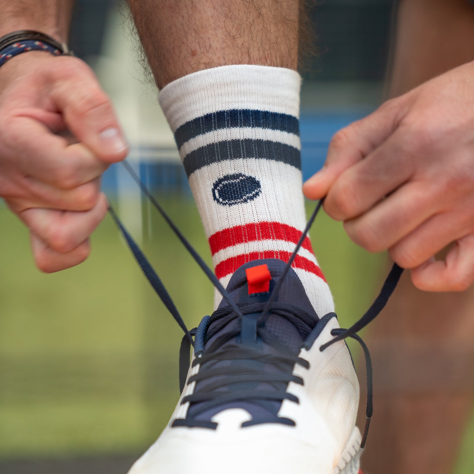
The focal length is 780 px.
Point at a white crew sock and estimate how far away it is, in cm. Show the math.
Pixel: (246, 168)
Opposite edges: (216, 67), (320, 315)
Size in the image = √((320 - 216)² + (315 - 67)²) = 269 px
Real size ≈ 18.9 cm
Depth = focal length × real size / size in the image = 780 × 18.9 / 269 = 54.8 cm
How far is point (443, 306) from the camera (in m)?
0.661
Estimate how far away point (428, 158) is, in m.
0.422
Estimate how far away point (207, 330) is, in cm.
52.4
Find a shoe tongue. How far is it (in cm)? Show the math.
Pixel: (247, 330)
Opposite edges: (209, 419), (284, 263)
Size in the image = √((284 - 209)² + (419 - 263)²) = 173 px
Real size ≈ 11.2 cm
Depth = focal length × real size / size in the image = 780 × 11.2 / 173 = 50.5 cm
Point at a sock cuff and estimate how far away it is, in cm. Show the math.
Pixel: (231, 93)
Opposite edges: (158, 98), (299, 87)
Size in the image = √((299 - 158)² + (98 - 87)²) = 141 px
Real size ≈ 9.9 cm
Depth = focal length × real size / size in the image = 780 × 9.9 / 141 = 54.8 cm
